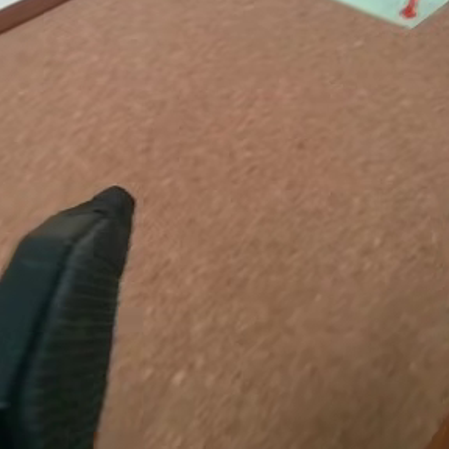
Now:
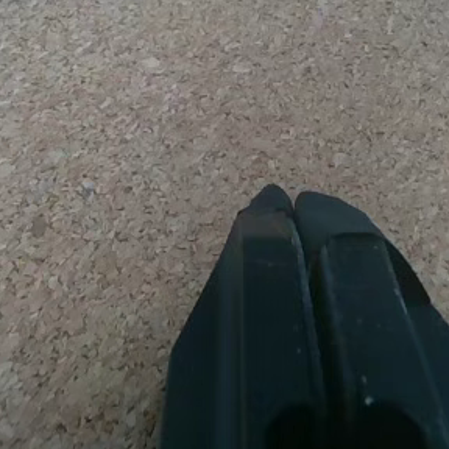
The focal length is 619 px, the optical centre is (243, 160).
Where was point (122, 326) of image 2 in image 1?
[330, 188]
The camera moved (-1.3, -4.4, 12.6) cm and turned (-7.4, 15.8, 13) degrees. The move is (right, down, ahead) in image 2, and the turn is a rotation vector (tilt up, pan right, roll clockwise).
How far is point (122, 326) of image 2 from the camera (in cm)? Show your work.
Same point in image 1: (330, 188)
Lens distortion: small
Without the rotation = (330, 188) rotated by (7.4, -15.8, -13) degrees = (154, 107)
Shift in y = 107 − 326 = -219 px
Pixels from centre = 107 − 160 = -53 px
Depth = (focal length × move down − pixels from centre × move ahead) ÷ shift = (619 × (-4.4) − (-53) × 12.6) ÷ (-219) = (-2723.6 − (-667.8)) ÷ (-219) = -2055.8 ÷ (-219) = 9.4 cm
